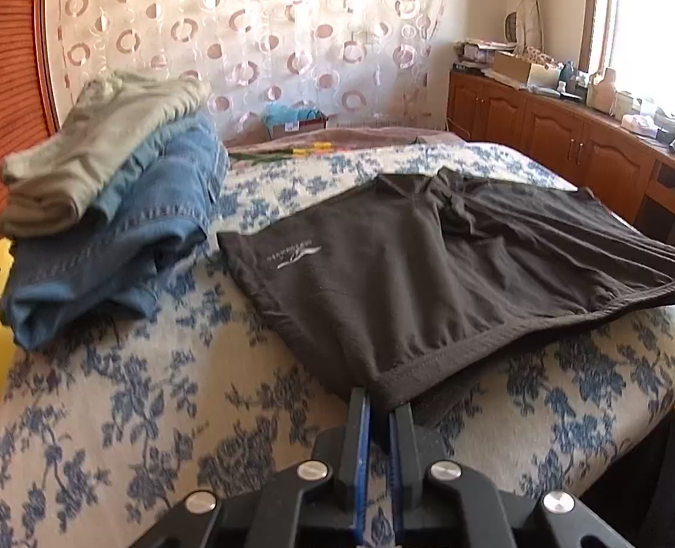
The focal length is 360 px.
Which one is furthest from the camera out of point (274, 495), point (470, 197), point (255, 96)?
point (255, 96)

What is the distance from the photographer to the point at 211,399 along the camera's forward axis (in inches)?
7.82

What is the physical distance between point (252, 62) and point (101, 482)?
2112 mm

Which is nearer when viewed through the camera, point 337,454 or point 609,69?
point 337,454

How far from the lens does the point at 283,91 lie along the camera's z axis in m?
1.922

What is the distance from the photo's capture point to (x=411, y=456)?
0.249 ft

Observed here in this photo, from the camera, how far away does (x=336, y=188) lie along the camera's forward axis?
1.361 feet

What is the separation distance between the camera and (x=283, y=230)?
0.338 metres

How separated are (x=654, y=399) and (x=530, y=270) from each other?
146 millimetres

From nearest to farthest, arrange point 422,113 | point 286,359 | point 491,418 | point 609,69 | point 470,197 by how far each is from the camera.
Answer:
point 491,418, point 286,359, point 470,197, point 609,69, point 422,113

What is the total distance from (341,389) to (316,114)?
80.11 inches

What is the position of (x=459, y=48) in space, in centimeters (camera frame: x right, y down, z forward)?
(72.4, -147.7, 192.1)

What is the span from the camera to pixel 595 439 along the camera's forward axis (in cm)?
15.4

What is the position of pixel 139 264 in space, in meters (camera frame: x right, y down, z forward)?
(-0.135, -0.009, 0.220)

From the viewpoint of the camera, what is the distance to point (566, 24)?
140.4 centimetres

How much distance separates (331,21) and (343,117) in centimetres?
61.7

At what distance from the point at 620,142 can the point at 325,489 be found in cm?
156.3

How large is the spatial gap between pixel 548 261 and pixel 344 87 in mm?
2033

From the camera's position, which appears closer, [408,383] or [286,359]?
[408,383]

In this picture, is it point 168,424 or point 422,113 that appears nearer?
point 168,424

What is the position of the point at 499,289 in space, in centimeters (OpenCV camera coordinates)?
(11.9, 1.0, 24.9)

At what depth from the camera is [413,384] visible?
5.30 inches

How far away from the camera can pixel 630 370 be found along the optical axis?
188mm
